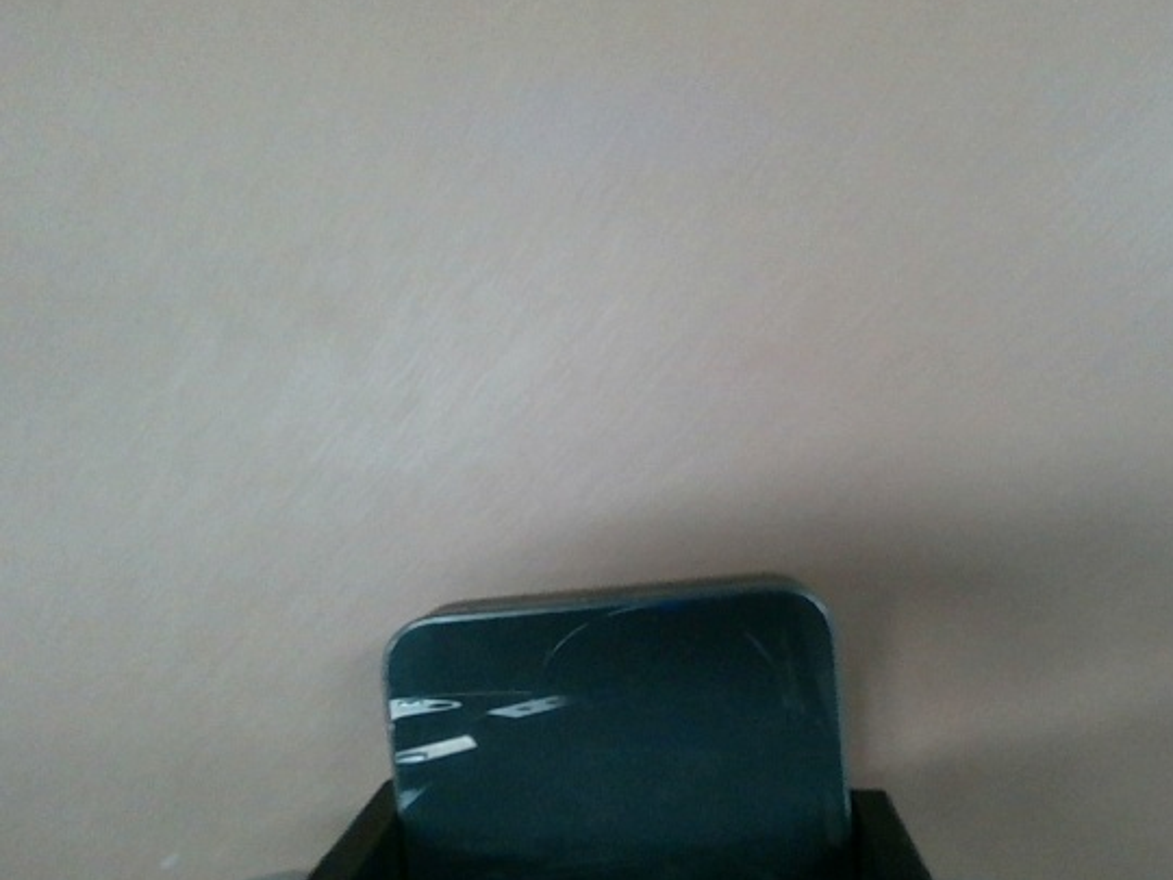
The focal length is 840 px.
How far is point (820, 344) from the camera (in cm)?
15.9
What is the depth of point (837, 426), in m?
0.16
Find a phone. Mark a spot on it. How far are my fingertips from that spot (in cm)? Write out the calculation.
Where the fingertips would meet: at (645, 817), depth ≈ 16.4 cm
Phone: at (624, 796), depth ≈ 13.9 cm
Forward = object depth - fingertip depth = 13.9 - 16.4 = -2.5 cm
Right of the fingertips ≈ -0.2 cm
Down from the fingertips ≈ -1.3 cm
Straight-line distance = √(forward² + right² + down²) = √((-2.5)² + (-0.2)² + (-1.3)²) = 2.8 cm
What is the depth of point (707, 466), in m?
0.16
